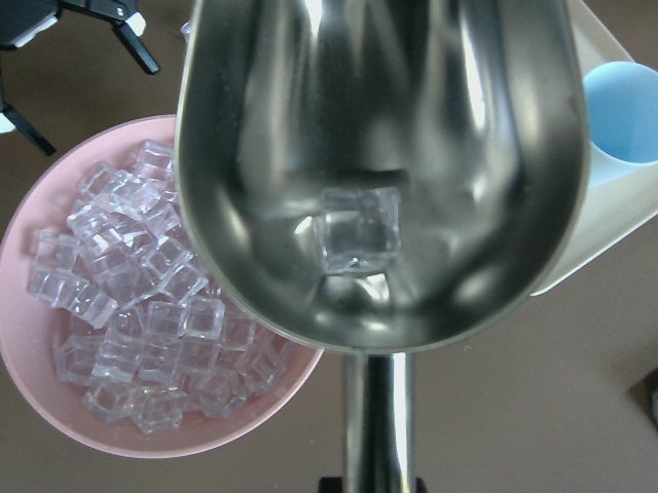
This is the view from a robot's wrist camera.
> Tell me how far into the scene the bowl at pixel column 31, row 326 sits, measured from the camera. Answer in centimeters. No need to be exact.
28 centimeters.
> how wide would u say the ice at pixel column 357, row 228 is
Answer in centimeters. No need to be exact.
2 centimeters.
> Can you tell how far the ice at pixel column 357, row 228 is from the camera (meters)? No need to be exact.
0.13 meters.
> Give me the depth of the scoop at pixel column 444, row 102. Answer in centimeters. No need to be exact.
14 centimeters.
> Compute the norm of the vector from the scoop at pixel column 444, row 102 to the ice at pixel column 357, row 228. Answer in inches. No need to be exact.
2 inches.
